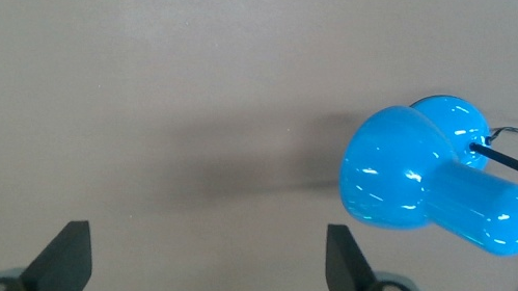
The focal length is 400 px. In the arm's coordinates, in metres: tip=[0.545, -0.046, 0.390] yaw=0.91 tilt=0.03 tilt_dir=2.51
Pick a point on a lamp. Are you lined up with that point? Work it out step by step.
Lamp: pixel (415, 160)
Going straight down, the gripper lands at: (229, 106)
Gap right in the picture: about 0.155 m
Gap up in the picture: about -0.015 m
Picture right, in the arm's axes = (cos(yaw), sin(yaw)) = (cos(0.91), sin(0.91)) = (0.614, 0.790)
Picture up, in the arm's axes = (-sin(yaw), cos(yaw)) = (-0.790, 0.614)
Move = gap right * picture right + gap up * picture up = 0.155 * (0.614, 0.790) + (-0.015) * (-0.790, 0.614) = (0.107, 0.113) m
New position = tip + move = (0.545, -0.046) + (0.107, 0.113) = (0.652, 0.067) m
Distance to move = sqrt(0.107^2 + 0.113^2) = 0.156 m
Lined up (within 0.02 m)? 0.156 >= 0.02, so no
